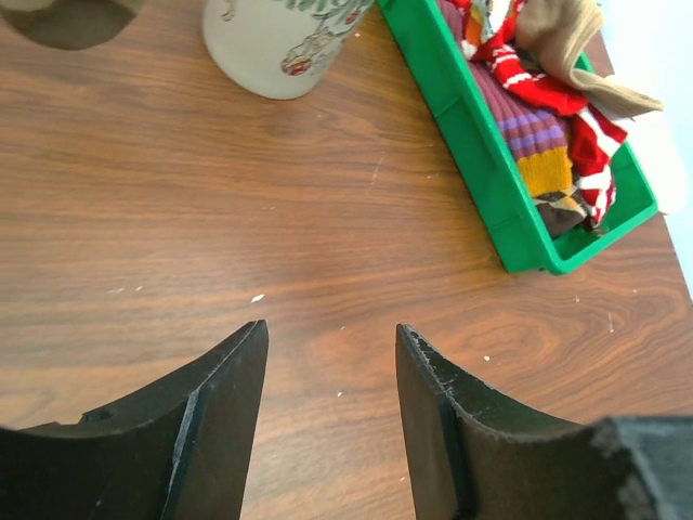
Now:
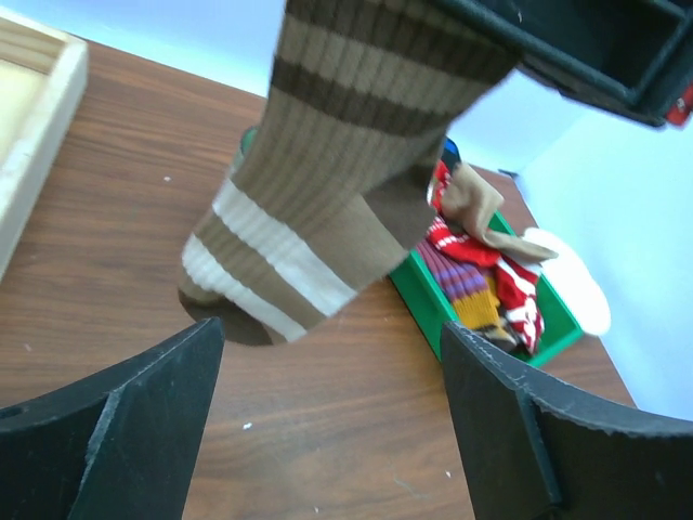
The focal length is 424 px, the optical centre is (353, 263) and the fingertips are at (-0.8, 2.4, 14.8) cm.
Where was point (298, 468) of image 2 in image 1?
[318, 348]
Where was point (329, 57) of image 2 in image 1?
out of view
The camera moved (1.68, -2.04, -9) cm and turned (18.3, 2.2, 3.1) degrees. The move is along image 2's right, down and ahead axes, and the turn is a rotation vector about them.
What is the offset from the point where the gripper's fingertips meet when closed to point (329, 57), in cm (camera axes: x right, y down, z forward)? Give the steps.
Match in image 1: out of view, so can't triangulate
Estimated depth ≈ 13.2 cm
Right of the camera = (x − centre x) × depth / focal length = (329 − 353) × 13.2 / 424 = -0.7 cm
Down from the camera = (y − centre y) × depth / focal length = (57 − 263) × 13.2 / 424 = -6.4 cm
From the fingertips = (right, down, depth) − fingertips = (-0.7, -6.4, 13.2) − (-0.8, 2.4, 14.8) = (0.1, -8.8, -1.6) cm
Would the fingertips close on that exact spot? no
